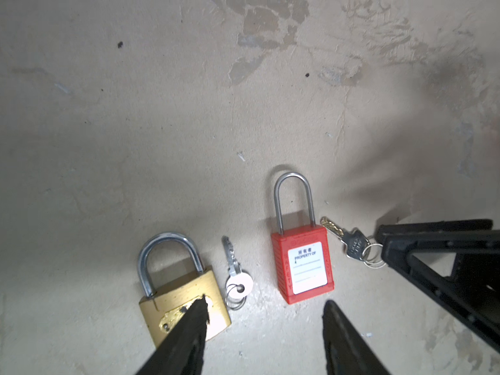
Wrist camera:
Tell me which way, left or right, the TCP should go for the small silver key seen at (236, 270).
left
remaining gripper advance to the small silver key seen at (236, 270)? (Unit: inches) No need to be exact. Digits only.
2
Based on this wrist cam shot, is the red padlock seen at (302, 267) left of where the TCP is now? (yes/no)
No.
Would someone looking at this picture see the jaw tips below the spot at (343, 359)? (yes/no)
No.
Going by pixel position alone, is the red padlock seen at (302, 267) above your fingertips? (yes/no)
Yes.
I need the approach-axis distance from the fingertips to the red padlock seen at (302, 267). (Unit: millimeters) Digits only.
56
